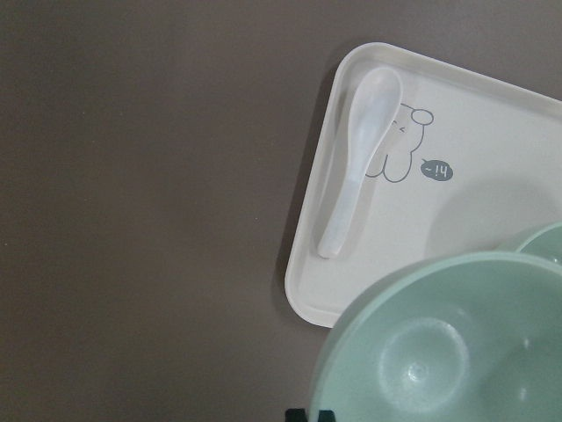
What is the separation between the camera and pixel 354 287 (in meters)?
0.329

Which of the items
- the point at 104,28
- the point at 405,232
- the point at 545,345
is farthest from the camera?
the point at 405,232

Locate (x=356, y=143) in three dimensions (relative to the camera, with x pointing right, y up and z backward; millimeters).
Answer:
(57, 53, -309)

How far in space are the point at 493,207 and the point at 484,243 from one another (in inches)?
1.26

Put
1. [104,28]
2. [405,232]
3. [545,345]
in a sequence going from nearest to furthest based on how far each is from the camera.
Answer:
[545,345] < [104,28] < [405,232]

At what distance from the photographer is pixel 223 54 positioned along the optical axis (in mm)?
304

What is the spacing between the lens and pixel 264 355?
324 mm

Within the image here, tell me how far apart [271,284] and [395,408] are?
0.470 feet

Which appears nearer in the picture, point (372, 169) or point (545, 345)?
point (545, 345)

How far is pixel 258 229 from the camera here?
1.037 ft

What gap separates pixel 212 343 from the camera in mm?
317

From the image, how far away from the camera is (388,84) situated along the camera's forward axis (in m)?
0.302

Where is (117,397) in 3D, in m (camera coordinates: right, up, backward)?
(-0.125, -0.140, -0.309)

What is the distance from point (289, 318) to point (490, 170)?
0.206 m

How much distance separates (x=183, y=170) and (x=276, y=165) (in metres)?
0.070

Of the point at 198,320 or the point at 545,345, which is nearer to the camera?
the point at 545,345

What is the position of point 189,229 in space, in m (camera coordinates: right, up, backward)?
(-0.070, -0.012, -0.308)

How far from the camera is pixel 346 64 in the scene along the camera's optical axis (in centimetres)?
30.9

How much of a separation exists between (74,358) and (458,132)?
0.347m

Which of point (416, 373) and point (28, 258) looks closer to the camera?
point (416, 373)

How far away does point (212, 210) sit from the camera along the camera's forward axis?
31.0 centimetres

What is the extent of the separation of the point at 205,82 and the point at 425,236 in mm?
212

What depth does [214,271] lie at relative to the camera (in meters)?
0.313
